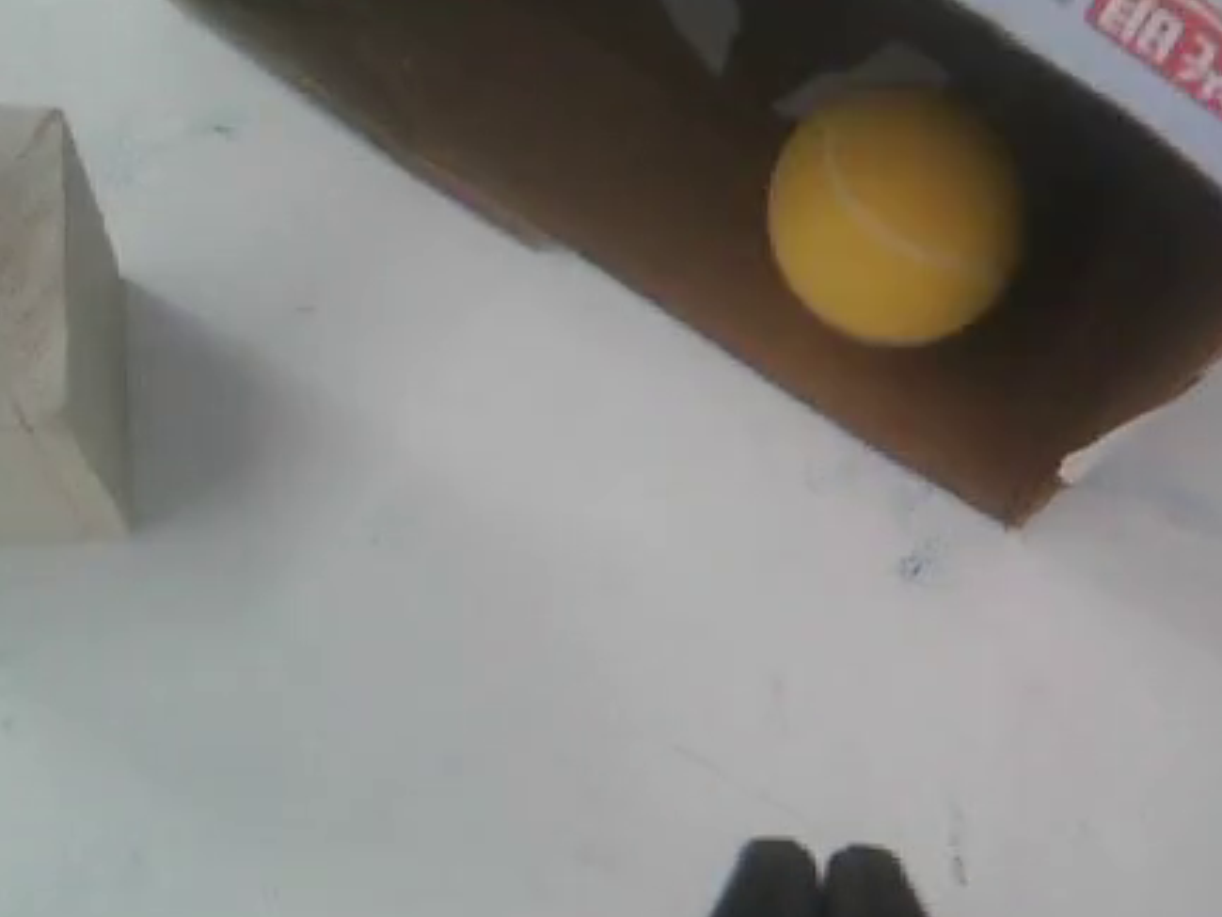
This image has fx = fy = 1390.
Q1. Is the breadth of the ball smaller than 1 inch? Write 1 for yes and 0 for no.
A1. 0

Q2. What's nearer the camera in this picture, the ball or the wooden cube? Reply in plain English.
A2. The wooden cube is closest.

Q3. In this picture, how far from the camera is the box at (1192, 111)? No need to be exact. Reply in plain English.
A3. Approximately 9 inches.

